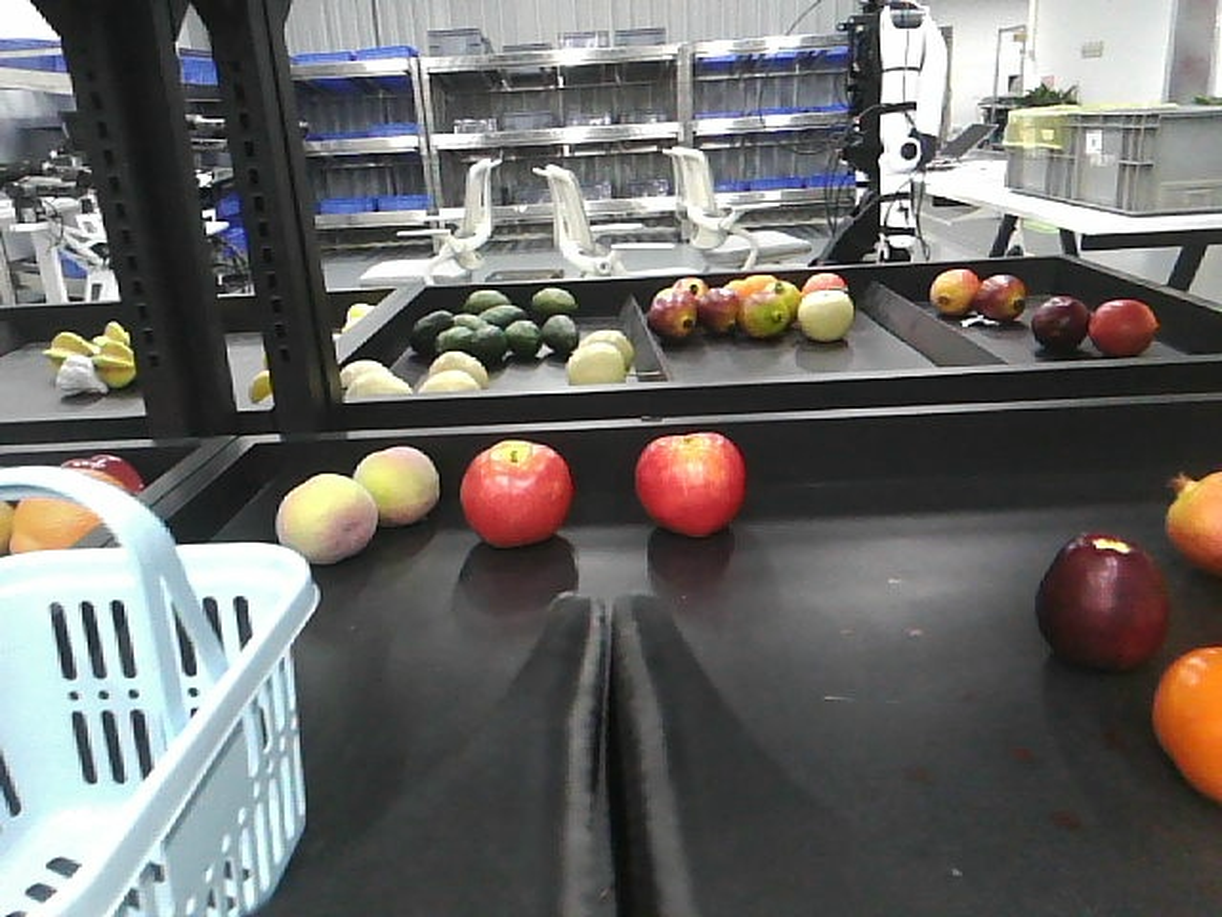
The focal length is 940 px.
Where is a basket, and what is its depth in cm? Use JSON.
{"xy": [155, 793], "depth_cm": 31.9}
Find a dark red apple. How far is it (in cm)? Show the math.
Location: (1100, 600)
Endpoints: (1093, 668), (1114, 537)
Apparent size = √((1114 - 1093)² + (668 - 537)²) = 133 px
True size ≈ 8.1 cm
Depth = focal length · true size / apparent size = 940 · 8.1 / 133 = 57.2 cm
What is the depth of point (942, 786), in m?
0.52
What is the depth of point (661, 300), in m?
1.49
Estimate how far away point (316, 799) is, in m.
0.54
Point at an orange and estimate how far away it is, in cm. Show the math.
Location: (1190, 686)
Endpoints: (1187, 652), (1187, 782)
Apparent size = 782 - 652 = 130 px
True size ≈ 6.6 cm
Depth = focal length · true size / apparent size = 940 · 6.6 / 130 = 47.7 cm
